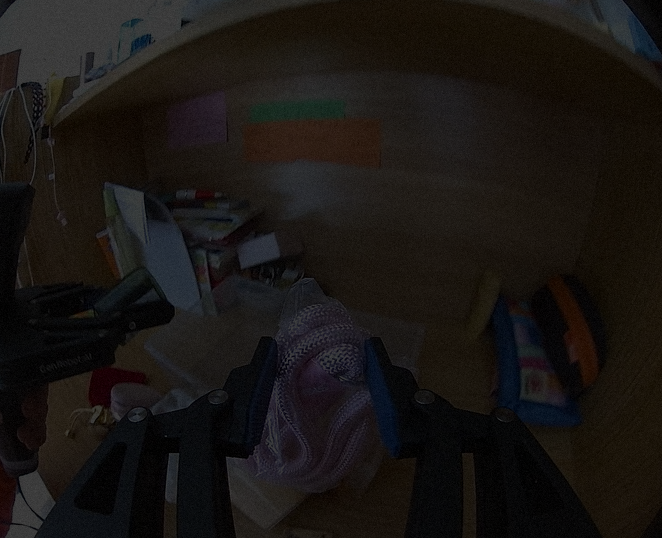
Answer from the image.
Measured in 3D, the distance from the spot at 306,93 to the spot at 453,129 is 196 mm.
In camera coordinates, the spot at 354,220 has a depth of 387 mm.
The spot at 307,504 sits 172 mm from the camera.
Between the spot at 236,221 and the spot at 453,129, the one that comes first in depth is the spot at 453,129.
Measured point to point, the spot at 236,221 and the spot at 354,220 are 168 mm apart.
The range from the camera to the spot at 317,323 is 123 mm.
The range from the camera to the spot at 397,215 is 364 mm.
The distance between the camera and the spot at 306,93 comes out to 314 mm.
